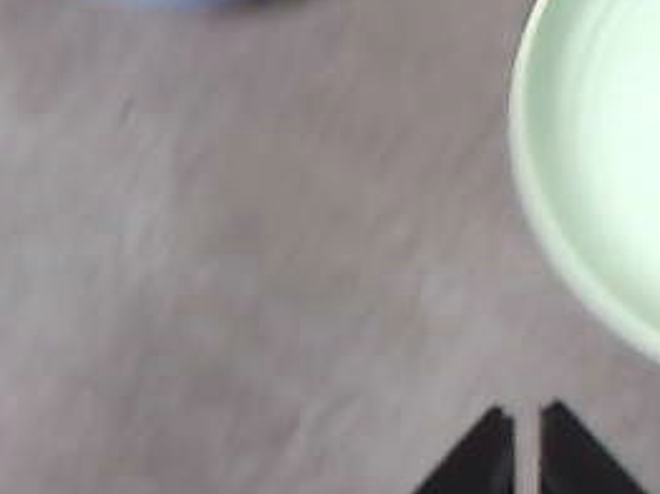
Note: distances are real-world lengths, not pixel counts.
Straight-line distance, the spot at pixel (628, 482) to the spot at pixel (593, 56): 288 mm.
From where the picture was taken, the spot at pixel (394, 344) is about 378 mm away.
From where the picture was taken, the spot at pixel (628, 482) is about 101 mm away.
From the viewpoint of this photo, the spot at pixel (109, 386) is 421 mm away.
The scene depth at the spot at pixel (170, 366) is 413 mm.
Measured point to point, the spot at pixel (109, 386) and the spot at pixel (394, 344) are 107 mm apart.
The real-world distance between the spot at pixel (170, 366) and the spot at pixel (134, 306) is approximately 29 mm.
